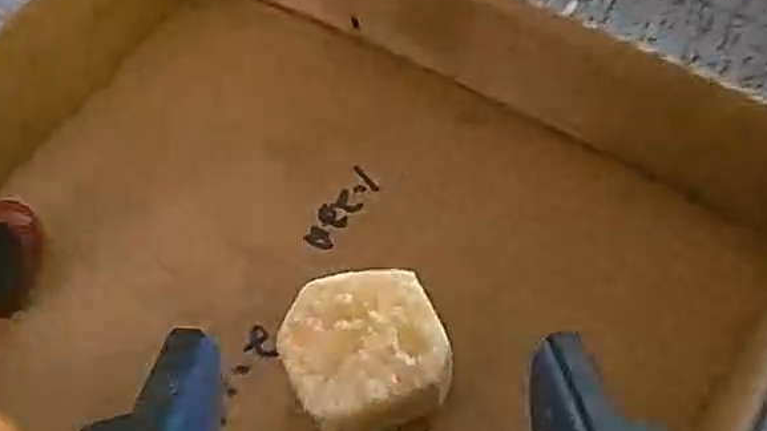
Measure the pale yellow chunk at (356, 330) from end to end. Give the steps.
Actual span ≈ 3.1 cm
Opposite edges: (333, 276), (397, 426)
Span in the image = √((397 - 333)² + (426 - 276)²) = 163 px
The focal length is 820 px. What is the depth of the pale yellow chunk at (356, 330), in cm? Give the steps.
Distance from the camera = focal length × actual span / span in the image = 820 × 3.1 / 163 = 15.6 cm
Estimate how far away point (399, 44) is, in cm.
21.4
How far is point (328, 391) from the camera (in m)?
0.143
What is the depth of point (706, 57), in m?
0.196
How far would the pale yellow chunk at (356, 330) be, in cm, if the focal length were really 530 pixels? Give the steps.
Distance from the camera = focal length × actual span / span in the image = 530 × 3.1 / 163 = 10.1 cm
